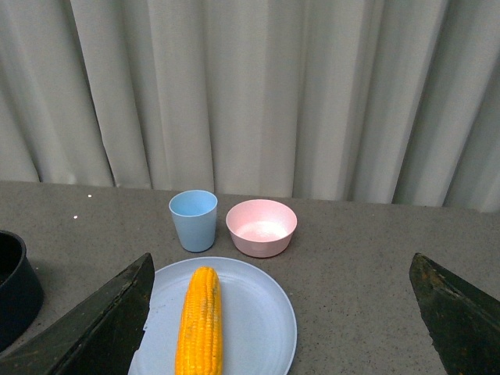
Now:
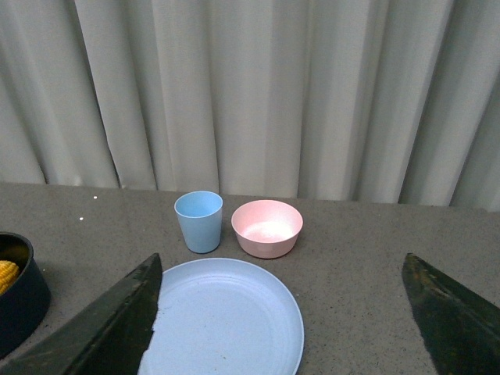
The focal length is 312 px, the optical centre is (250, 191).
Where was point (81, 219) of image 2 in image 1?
[75, 217]
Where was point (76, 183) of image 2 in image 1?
[71, 181]
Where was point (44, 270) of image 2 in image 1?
[37, 269]
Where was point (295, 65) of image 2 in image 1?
[290, 65]
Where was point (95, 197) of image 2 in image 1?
[90, 195]
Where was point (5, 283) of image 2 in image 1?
out of view
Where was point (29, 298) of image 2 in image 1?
[21, 296]
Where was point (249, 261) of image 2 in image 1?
[243, 260]
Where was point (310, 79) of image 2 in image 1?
[305, 79]
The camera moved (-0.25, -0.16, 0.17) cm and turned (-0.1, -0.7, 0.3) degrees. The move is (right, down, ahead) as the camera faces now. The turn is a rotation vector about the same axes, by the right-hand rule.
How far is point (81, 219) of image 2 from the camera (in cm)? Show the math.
Same point in image 1: (75, 217)
Lens distortion: small
Without the rotation = (75, 217) rotated by (0.1, 0.7, -0.3) degrees = (80, 217)
Shift in y = 217 - 219 = -2 px, too small to triangulate
Estimated depth: about 59.9 cm
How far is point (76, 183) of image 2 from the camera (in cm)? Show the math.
Same point in image 1: (71, 181)
Lens distortion: small
Without the rotation = (71, 181) rotated by (0.1, 0.7, -0.3) degrees = (76, 181)
Shift in y = 181 - 183 = -2 px, too small to triangulate
Estimated depth: about 71.3 cm
